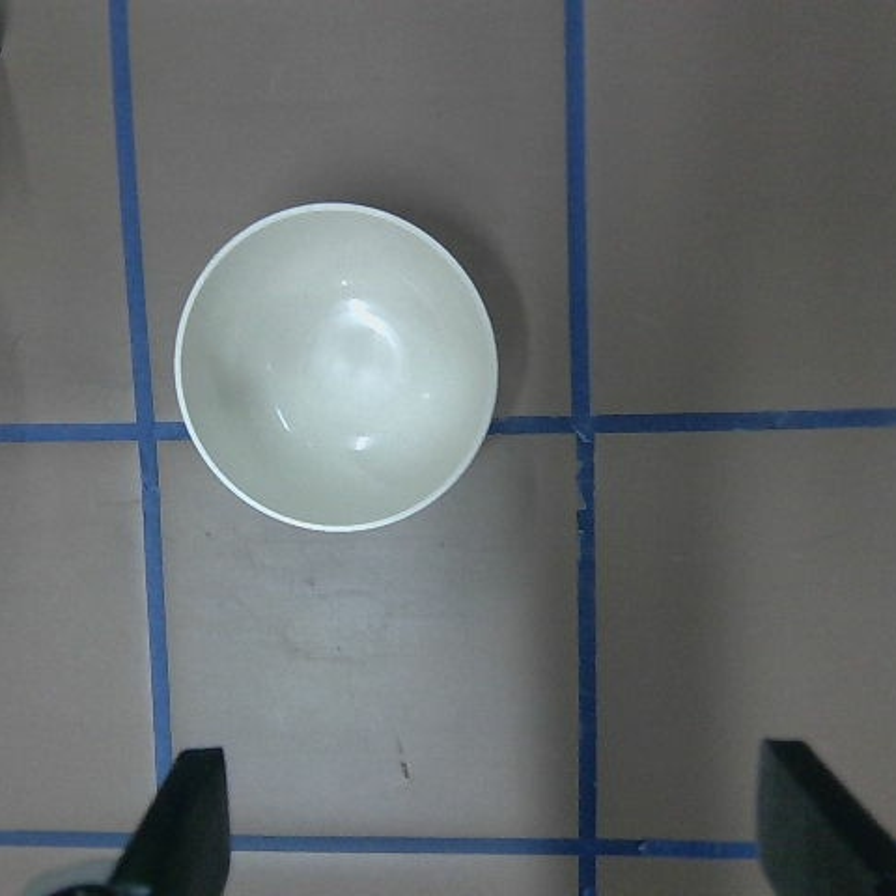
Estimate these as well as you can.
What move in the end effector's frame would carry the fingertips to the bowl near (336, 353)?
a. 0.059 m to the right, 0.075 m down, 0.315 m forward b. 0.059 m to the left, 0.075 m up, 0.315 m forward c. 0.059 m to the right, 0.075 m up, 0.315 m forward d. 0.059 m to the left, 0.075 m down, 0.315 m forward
b.
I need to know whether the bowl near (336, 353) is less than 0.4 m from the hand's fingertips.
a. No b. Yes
b.
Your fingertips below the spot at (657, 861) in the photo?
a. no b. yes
a.
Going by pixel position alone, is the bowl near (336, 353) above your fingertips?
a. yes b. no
a.
